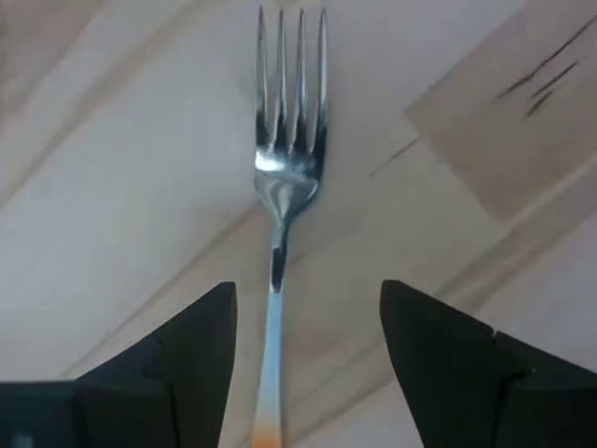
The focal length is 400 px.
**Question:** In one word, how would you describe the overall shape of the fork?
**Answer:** Elongated

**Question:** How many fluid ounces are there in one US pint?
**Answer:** 16 US fluid ounces

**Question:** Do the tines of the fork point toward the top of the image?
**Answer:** Yes, the tines point toward the top of the image.

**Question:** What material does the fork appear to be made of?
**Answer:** The fork appears to be made of metal.

